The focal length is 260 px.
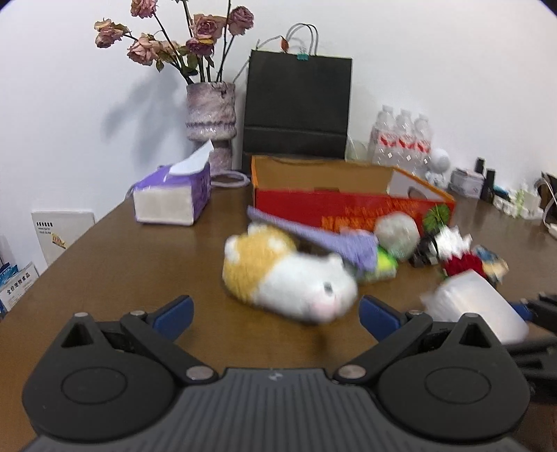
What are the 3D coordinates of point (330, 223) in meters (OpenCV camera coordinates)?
(0.074, -0.015, 0.351)

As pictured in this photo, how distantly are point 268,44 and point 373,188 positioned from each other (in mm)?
478

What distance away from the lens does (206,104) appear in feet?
1.813

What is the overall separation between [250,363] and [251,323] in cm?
4.4

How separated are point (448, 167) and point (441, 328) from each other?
802mm

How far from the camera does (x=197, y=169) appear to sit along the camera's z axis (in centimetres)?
35.8

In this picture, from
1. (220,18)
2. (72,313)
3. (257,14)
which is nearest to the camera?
(72,313)

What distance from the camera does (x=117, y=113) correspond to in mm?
659

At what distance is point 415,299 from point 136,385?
276 millimetres

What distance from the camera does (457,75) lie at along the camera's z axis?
593 millimetres

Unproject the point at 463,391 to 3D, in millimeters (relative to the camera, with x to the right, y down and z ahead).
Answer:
(45, 38, 42)

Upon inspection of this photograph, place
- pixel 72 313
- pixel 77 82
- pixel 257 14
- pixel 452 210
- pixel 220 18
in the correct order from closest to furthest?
pixel 72 313
pixel 452 210
pixel 220 18
pixel 257 14
pixel 77 82

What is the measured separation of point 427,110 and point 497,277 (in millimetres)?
633

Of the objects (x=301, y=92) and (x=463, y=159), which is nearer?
(x=301, y=92)

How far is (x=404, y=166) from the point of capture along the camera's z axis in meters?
0.709

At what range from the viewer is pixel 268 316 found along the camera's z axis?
22.7 centimetres

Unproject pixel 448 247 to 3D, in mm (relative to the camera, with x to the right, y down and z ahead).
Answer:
(248, 20, 315)

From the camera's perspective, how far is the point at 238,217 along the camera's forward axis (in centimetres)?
41.8

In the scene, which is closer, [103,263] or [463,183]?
[103,263]

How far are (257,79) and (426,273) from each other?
0.547 meters

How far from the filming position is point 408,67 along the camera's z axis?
604 millimetres

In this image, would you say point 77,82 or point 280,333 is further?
point 77,82

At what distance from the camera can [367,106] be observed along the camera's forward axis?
2.201 ft
